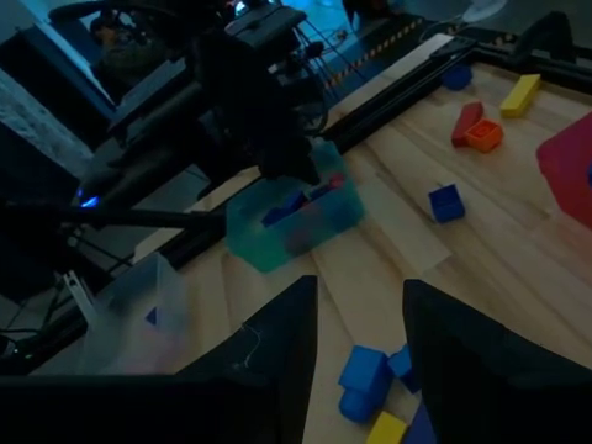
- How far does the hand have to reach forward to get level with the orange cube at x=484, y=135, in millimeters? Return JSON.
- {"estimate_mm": 402}
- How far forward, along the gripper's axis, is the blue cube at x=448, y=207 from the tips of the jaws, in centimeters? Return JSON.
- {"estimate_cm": 32.1}
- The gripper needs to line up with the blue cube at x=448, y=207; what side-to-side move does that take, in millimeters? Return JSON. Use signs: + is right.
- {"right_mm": 122}
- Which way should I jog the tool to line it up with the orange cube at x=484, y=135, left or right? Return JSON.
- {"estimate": "right"}
